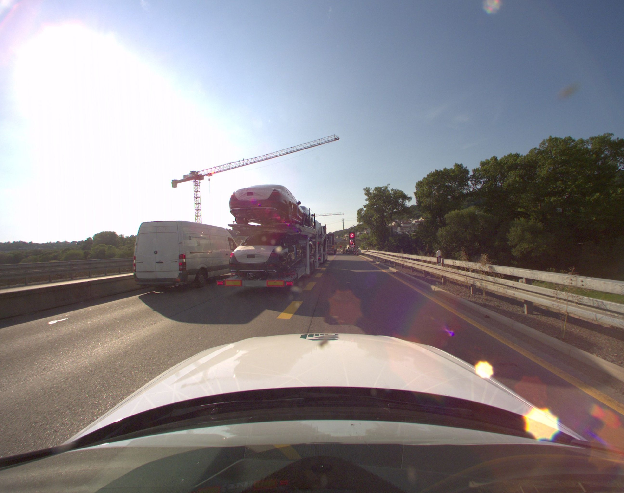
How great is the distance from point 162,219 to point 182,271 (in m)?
1.86

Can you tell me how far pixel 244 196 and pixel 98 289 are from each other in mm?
5785

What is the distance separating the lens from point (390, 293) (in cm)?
725

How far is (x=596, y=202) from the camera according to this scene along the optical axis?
46601mm

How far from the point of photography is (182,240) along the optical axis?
831 cm

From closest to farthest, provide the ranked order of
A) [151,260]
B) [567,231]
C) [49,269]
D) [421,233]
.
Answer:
[151,260], [49,269], [567,231], [421,233]

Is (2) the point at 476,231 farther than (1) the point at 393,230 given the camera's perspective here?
No

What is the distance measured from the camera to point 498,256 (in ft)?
203

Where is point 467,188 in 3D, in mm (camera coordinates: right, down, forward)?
(45658, -16999, 70413)

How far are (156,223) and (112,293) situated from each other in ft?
9.39

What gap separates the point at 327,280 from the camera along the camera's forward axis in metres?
10.2

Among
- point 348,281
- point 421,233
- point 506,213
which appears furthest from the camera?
point 421,233

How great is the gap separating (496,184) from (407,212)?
24.2 meters

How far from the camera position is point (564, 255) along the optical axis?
171 ft

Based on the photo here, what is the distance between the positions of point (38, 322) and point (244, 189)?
549 cm

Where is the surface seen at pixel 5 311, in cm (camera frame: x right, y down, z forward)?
(-732, 154, 551)

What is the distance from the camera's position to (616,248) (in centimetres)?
4390

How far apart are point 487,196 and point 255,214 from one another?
69.9 meters

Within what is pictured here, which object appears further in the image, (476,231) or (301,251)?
(476,231)

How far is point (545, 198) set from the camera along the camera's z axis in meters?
54.8

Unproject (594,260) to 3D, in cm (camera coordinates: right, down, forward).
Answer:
(5462, 292, 4583)

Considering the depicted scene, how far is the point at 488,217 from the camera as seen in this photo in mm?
55716

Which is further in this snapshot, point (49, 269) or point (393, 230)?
point (393, 230)
